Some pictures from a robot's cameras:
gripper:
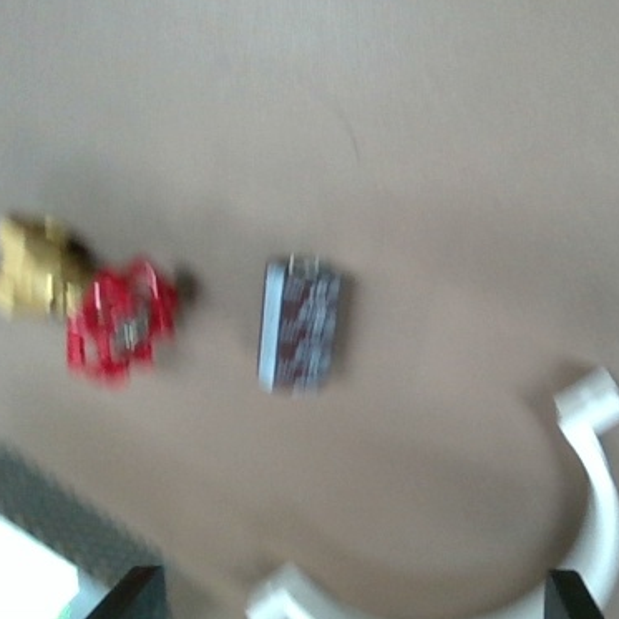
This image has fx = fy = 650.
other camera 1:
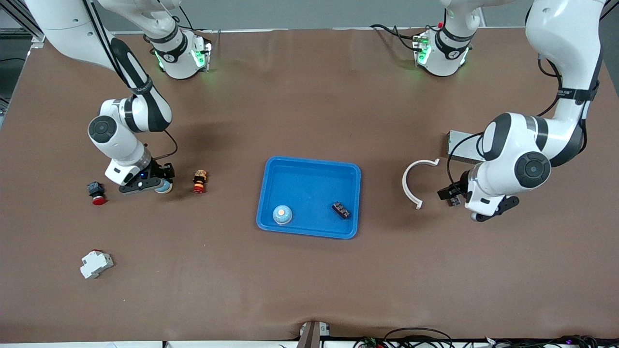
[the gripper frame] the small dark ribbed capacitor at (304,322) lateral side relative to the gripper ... left
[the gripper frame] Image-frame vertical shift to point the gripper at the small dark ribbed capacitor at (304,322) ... up
